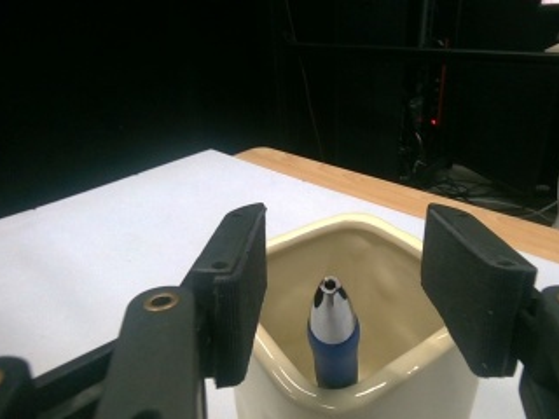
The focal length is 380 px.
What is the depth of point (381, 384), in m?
0.098
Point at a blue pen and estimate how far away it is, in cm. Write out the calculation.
Location: (332, 320)
Edges: (308, 332), (358, 332)
Span in pixels = 358 - 308 = 50 px
Actual span ≈ 1.2 cm
Distance = focal length * actual span / span in pixels = 380 * 1.2 / 50 = 9.1 cm
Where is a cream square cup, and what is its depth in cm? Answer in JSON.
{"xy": [418, 383], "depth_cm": 10.5}
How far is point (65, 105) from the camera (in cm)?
100.8
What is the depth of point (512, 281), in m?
0.065
